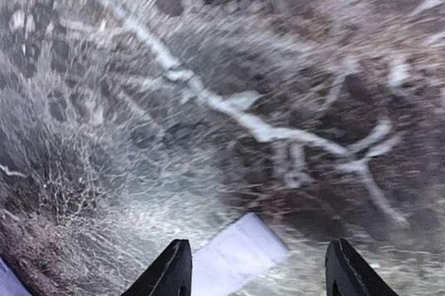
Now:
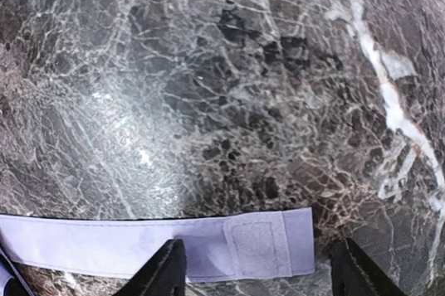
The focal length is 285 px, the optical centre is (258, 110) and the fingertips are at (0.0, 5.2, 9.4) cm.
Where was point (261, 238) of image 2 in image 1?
[236, 246]
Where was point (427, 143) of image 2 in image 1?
[304, 132]
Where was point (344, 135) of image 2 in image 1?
[238, 163]
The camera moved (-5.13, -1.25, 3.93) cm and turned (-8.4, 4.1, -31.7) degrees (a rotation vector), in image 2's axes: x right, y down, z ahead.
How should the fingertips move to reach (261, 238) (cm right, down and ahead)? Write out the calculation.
In image 1: (236, 246)
Lens distortion: too large to triangulate
Estimated depth ≈ 9.4 cm
Right of the camera ≈ 0.1 cm
Down from the camera ≈ 4.5 cm
From the fingertips = (right, down, depth) - fingertips = (0.1, 4.5, 9.4) - (0.0, 5.2, 9.4) = (0.1, -0.7, 0.0) cm
Is that point where the fingertips would close? yes
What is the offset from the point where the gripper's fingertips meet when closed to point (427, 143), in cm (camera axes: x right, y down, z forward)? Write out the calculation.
In image 1: (304, 132)
Lens distortion: too large to triangulate
Estimated depth ≈ 8.8 cm
Right of the camera ≈ 6.0 cm
Down from the camera ≈ 1.2 cm
From the fingertips = (right, down, depth) - fingertips = (6.0, 1.2, 8.8) - (0.0, 5.2, 9.4) = (6.0, -4.0, -0.6) cm
Is that point where the fingertips would close? no
